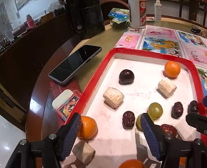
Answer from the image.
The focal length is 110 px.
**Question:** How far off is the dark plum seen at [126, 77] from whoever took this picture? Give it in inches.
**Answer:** Roughly 7.8 inches.

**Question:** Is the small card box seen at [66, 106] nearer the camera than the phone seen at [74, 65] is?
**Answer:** Yes.

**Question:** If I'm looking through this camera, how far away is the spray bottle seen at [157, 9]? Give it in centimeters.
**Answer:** Roughly 49.2 centimeters.

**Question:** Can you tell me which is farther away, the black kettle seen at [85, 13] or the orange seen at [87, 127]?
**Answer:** The black kettle.

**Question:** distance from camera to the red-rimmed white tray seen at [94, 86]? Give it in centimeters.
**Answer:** Roughly 20.3 centimeters.

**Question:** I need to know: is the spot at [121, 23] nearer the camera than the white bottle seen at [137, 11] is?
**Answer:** No.

